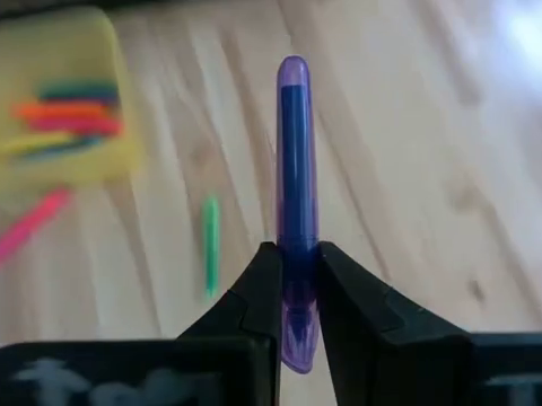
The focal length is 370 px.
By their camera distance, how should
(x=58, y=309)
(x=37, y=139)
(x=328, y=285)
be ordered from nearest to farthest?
(x=328, y=285) < (x=58, y=309) < (x=37, y=139)

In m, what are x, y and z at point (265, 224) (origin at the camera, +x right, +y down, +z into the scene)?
(-0.004, 0.019, 0.322)

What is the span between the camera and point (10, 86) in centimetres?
34.7

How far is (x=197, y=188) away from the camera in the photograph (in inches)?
13.02

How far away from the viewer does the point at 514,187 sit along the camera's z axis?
0.339 meters

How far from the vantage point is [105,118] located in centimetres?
34.1

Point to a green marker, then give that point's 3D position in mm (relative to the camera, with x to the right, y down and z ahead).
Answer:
(210, 245), at (-51, 36, 314)

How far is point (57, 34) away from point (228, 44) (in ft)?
0.514

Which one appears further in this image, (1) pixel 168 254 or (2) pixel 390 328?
(1) pixel 168 254

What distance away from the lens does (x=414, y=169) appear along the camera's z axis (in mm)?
342

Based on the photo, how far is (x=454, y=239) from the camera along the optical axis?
1.061ft

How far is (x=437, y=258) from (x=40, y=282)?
337 millimetres

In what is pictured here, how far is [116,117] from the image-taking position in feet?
1.121

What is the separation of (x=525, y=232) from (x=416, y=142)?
12.5cm

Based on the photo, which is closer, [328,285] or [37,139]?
[328,285]

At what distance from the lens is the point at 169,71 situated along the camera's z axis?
367 millimetres

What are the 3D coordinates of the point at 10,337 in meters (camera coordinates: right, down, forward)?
(-0.207, 0.107, 0.289)

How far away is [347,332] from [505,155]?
0.350m

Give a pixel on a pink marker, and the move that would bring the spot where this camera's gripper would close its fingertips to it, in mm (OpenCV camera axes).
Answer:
[22, 229], offset (-225, 5, 206)
